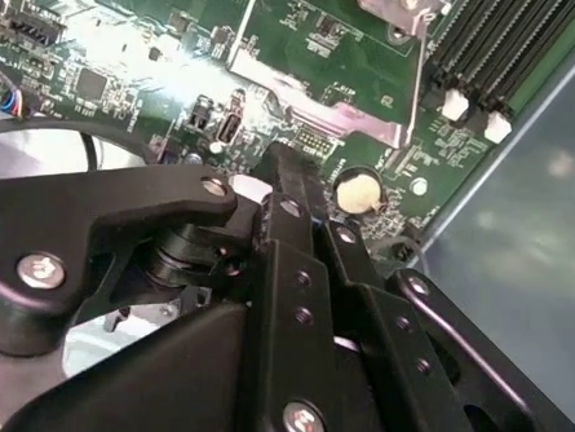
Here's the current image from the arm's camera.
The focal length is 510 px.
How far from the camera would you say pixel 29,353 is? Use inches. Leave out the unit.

2.6

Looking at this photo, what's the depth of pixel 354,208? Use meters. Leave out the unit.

0.235

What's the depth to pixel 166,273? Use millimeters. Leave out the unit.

108

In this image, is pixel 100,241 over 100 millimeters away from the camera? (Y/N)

N

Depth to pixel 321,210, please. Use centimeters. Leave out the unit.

13.9

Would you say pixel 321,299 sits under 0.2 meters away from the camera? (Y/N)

Y

